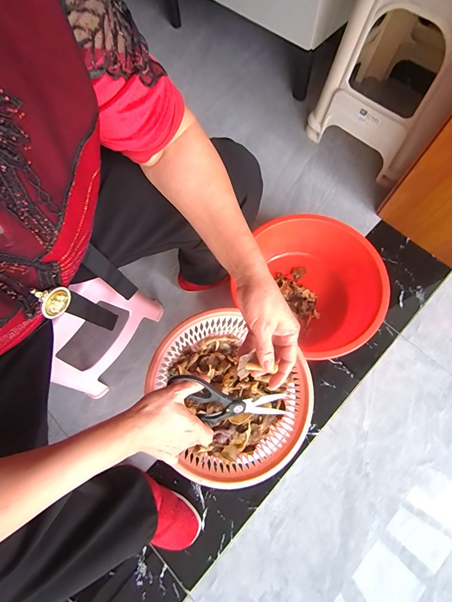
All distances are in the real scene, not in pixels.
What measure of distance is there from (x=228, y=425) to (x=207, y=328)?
0.584 ft

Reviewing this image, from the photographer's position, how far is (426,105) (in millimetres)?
738

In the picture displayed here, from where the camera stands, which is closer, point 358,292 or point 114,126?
point 114,126

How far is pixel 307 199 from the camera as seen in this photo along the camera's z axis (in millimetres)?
954

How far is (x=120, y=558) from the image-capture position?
490 mm

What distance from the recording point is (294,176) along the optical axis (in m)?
0.984

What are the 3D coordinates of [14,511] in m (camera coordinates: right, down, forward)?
(-0.196, 0.195, 0.271)

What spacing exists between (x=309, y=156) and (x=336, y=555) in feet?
3.687

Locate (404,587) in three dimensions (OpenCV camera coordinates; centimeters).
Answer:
(37.5, 60.2, 61.4)

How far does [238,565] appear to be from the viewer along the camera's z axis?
2.125 ft

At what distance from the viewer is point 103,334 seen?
0.870 m

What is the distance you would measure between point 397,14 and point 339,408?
48.21 inches

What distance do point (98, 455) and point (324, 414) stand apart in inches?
22.88

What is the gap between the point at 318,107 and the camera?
0.930 meters

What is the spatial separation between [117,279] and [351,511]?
2.386 ft

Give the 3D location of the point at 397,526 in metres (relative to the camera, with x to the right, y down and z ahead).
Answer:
(0.382, 0.504, 0.652)

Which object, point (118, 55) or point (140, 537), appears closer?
point (118, 55)

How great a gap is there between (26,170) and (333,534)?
0.853m

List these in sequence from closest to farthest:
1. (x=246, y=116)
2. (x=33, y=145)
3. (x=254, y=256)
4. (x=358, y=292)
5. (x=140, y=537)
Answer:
(x=33, y=145) < (x=254, y=256) < (x=140, y=537) < (x=358, y=292) < (x=246, y=116)

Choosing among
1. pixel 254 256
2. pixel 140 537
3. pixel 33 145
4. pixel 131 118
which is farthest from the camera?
pixel 140 537

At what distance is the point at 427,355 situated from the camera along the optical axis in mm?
775

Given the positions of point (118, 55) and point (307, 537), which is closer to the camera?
point (118, 55)

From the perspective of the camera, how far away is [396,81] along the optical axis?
1.076m
